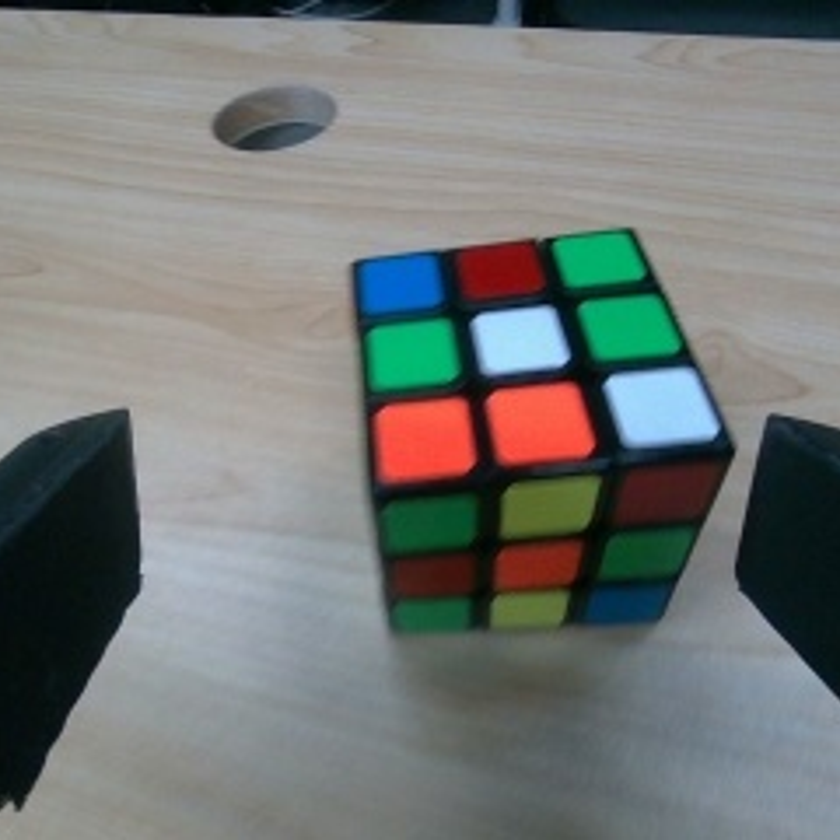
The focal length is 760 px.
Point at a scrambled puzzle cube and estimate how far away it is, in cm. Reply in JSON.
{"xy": [551, 446], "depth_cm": 11.8}
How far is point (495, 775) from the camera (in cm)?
13.9
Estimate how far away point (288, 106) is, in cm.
31.7
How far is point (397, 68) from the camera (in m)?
0.315
